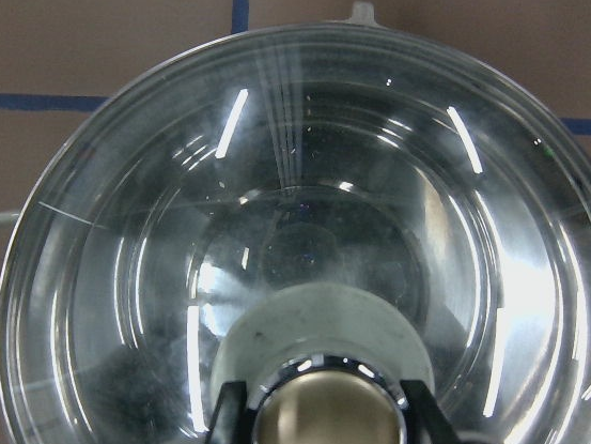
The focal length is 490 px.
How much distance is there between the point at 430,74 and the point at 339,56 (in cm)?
3.4

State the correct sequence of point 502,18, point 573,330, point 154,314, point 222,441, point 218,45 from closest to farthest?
point 222,441, point 218,45, point 573,330, point 154,314, point 502,18

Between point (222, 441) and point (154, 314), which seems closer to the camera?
point (222, 441)

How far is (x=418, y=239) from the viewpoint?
23.4 cm

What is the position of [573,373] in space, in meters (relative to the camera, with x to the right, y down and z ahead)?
(0.114, 0.062, 0.202)

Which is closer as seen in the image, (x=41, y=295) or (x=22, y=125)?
(x=41, y=295)

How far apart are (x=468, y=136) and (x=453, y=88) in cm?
2.2

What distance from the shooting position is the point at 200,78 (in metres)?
0.18

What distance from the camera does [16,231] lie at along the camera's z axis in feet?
0.59

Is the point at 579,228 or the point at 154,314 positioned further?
the point at 154,314

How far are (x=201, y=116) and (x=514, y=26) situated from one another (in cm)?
21.7

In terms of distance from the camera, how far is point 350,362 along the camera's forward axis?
13.6cm

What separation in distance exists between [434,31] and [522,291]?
6.78 inches

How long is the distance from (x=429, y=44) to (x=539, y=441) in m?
0.17

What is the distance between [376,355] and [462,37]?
0.764 feet

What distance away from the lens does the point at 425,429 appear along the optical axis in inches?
5.00

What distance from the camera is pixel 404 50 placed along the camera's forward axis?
0.18 meters

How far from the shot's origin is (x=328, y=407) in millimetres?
133

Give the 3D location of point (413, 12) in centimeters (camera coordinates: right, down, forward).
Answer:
(7.2, -12.8, 30.4)

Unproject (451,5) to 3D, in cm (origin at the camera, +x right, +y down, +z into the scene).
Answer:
(9.5, -13.2, 30.3)

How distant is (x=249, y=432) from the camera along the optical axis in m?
0.14

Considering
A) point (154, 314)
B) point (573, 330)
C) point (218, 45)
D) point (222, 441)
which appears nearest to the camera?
point (222, 441)

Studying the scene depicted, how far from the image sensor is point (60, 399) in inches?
7.76
